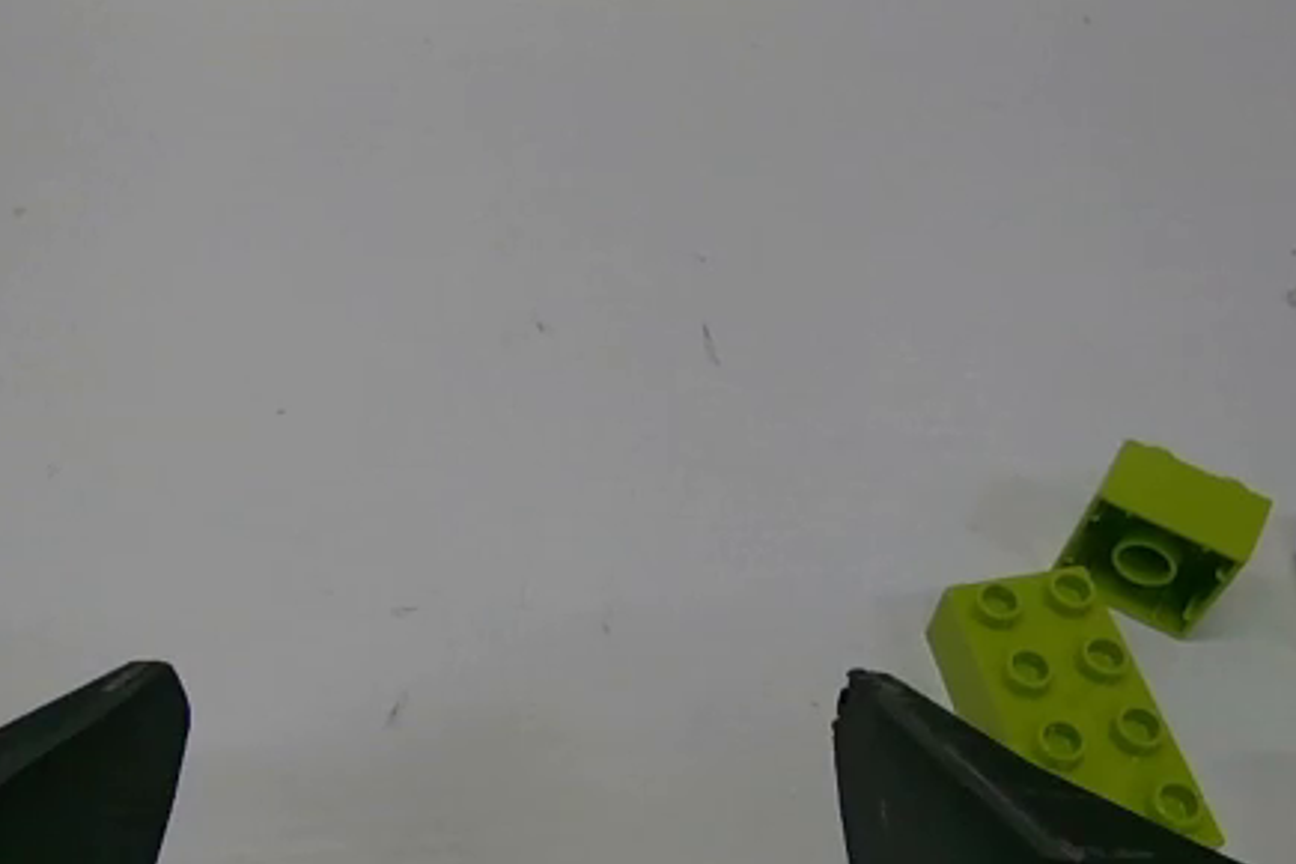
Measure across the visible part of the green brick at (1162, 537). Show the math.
Actual size ≈ 3.2 cm
Edges: (1094, 499), (1232, 576)
Size in pixels = √((1232 - 1094)² + (576 - 499)²) = 158 px
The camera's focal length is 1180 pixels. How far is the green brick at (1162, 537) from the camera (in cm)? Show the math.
Depth = focal length × actual size / size in pixels = 1180 × 3.2 / 158 = 23.9 cm
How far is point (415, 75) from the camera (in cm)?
38.8
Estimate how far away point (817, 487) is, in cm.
28.5
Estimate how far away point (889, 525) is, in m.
0.278
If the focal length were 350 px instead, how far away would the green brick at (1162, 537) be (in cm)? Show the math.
Depth = focal length × actual size / size in pixels = 350 × 3.2 / 158 = 7.1 cm
